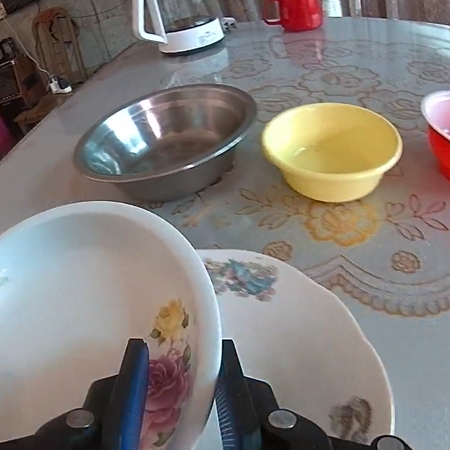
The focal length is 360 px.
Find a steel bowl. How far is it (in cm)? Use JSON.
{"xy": [164, 143], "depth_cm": 36.8}
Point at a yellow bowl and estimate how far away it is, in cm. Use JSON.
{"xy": [332, 152], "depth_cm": 30.0}
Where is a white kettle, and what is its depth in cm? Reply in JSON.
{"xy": [182, 13], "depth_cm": 57.5}
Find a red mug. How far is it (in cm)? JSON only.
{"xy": [296, 7], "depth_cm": 55.6}
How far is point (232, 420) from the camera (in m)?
0.080
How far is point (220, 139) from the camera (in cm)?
33.5
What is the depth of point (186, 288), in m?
0.127
